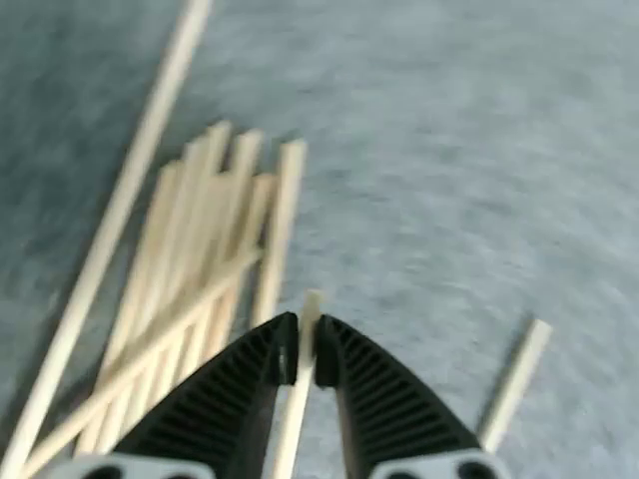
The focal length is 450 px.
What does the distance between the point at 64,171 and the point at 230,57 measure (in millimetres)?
67

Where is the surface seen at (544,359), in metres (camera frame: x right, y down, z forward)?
(0.085, 0.048, 0.180)

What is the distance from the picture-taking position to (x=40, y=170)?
0.145 meters

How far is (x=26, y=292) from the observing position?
0.464ft

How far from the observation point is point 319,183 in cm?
16.4

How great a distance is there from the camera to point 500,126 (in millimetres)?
181

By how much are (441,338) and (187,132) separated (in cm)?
11.9

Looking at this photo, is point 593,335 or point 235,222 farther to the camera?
point 593,335

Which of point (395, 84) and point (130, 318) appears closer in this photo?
point (130, 318)

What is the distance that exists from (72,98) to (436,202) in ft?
0.433

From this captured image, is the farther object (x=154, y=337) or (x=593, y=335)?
(x=593, y=335)

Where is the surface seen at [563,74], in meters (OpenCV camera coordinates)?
(0.097, -0.069, 0.188)

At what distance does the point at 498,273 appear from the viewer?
0.177 m

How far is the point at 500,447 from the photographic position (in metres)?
0.175

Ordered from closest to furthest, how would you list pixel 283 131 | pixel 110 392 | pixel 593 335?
pixel 110 392, pixel 283 131, pixel 593 335

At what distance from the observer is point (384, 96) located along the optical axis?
0.171 m

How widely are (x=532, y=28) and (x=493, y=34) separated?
0.018 m

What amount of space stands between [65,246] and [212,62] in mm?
79

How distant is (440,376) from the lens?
0.171 metres

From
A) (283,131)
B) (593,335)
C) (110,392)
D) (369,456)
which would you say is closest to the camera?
(369,456)

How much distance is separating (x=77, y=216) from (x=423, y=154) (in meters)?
0.123

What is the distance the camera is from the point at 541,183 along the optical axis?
0.602 feet

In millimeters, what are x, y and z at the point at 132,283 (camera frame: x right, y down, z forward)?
(-65, 14, 148)
